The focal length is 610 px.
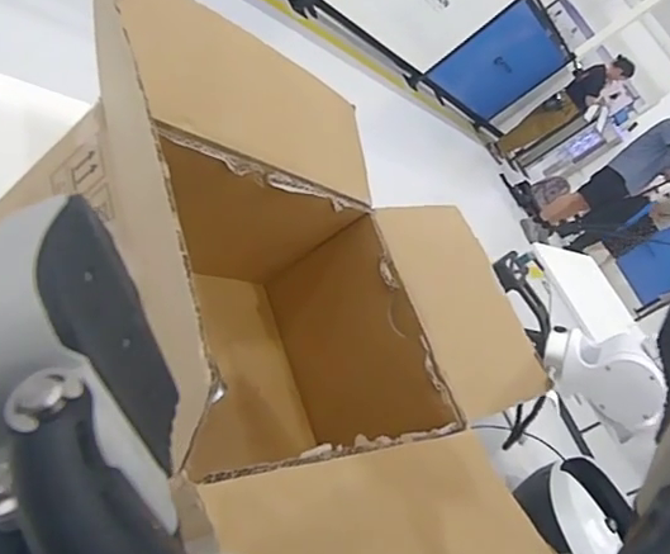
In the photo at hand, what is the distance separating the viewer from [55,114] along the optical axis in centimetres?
57.0

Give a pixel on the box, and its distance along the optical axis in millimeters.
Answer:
[357,524], 340 millimeters

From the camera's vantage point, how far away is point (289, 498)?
0.318 m

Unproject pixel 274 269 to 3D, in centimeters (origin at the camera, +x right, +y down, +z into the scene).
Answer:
(-6.1, -0.9, 64.4)

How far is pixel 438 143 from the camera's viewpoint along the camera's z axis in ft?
13.698

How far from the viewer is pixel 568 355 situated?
667mm

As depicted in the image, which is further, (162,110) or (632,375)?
(632,375)

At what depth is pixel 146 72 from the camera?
405 mm

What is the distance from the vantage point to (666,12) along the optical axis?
5.911 m

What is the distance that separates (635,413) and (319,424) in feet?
1.066

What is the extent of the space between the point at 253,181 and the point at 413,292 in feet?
0.566

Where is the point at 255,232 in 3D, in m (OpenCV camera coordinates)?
(-0.072, -0.042, 0.570)

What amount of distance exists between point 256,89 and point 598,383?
0.465 meters

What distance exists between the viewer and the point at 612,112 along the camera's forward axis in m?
4.887

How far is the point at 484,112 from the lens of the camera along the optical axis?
512.0cm

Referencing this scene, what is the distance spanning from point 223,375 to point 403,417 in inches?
6.50
